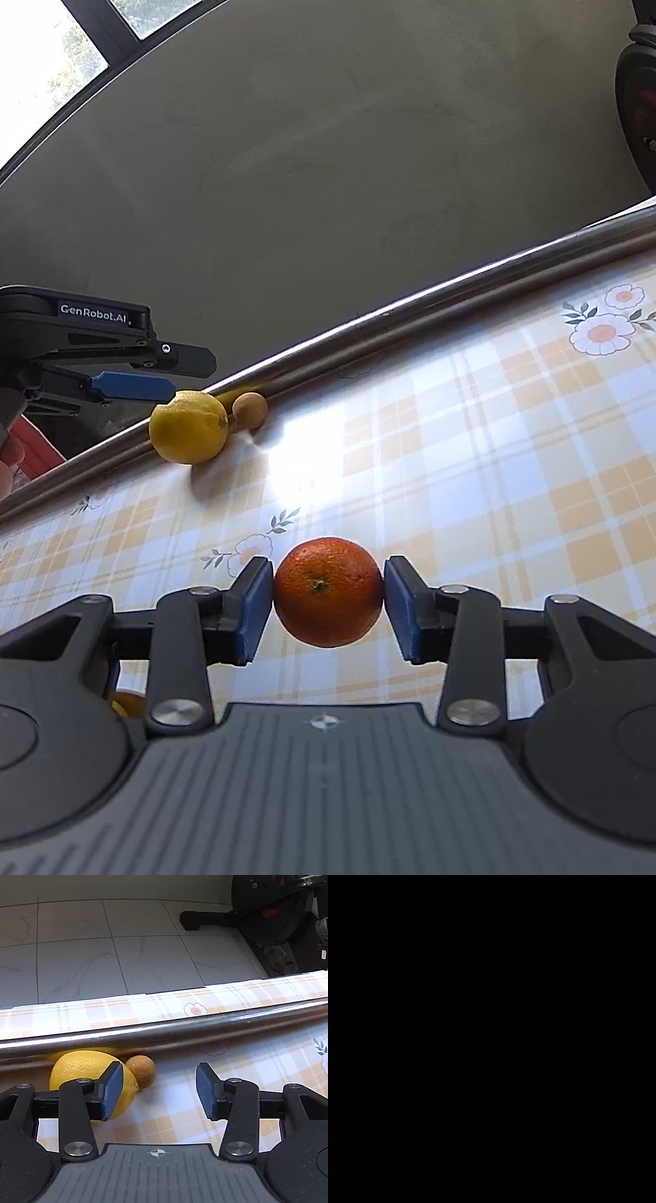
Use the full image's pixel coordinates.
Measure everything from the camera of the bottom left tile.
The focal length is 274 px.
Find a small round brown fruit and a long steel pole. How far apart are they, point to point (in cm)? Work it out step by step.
Small round brown fruit: pixel (142, 1071), depth ~ 21.8 cm
Long steel pole: pixel (127, 1034), depth ~ 23.0 cm
Gap across the image ~ 3.2 cm
Depth gap = 23.0 - 21.8 = 1.2 cm
Straight-line distance = sqrt(gap across the image**2 + depth gap**2) = sqrt(3.2**2 + 1.2**2) = 3.4 cm
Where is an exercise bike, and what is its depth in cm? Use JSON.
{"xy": [277, 891], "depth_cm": 92.3}
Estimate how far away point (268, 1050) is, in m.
0.286
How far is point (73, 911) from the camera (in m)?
1.120
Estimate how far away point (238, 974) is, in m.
1.125
